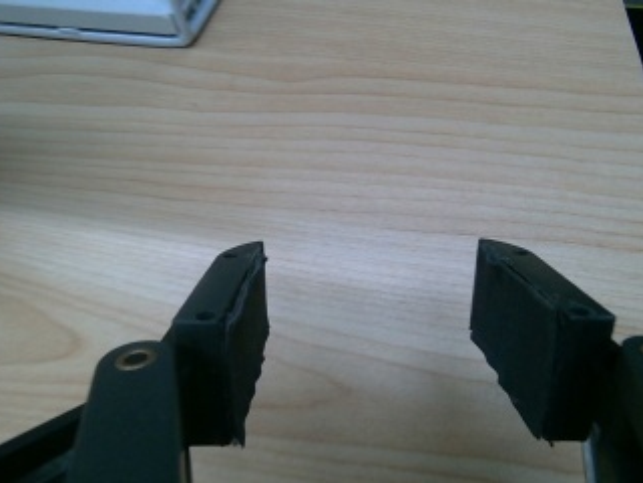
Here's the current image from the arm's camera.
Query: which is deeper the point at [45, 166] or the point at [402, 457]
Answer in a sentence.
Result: Seen from the camera, of the point at [45, 166] and the point at [402, 457] the further one is the point at [45, 166].
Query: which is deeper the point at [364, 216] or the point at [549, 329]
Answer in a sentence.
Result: Seen from the camera, of the point at [364, 216] and the point at [549, 329] the further one is the point at [364, 216].
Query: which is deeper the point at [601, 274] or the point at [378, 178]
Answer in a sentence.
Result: Seen from the camera, of the point at [601, 274] and the point at [378, 178] the further one is the point at [378, 178].
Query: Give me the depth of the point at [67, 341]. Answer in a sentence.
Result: Looking through the camera, the point at [67, 341] is about 13.0cm away.
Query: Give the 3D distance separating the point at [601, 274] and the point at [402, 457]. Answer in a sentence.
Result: Between the point at [601, 274] and the point at [402, 457], the distance is 8.2cm.
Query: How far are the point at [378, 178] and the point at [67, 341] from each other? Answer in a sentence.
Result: The real-world distance between the point at [378, 178] and the point at [67, 341] is approximately 11.2cm.
